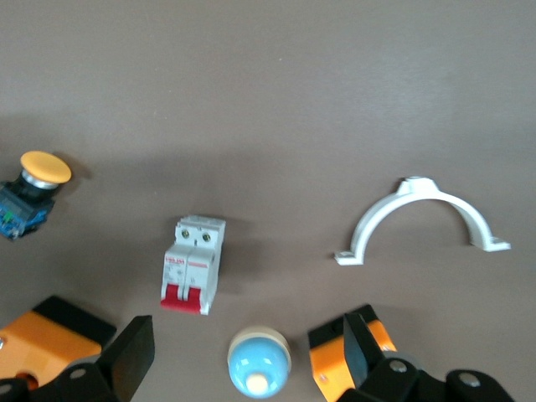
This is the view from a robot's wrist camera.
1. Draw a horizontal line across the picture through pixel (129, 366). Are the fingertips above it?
Yes.
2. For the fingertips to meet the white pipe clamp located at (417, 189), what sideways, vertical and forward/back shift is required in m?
Right: 0.139 meters; up: 0.057 meters; forward: 0.121 meters.
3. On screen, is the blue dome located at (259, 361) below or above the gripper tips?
Below.
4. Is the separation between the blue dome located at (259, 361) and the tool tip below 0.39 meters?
Yes.
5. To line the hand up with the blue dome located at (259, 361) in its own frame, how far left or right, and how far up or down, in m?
Right: 0.002 meters; down: 0.100 meters.
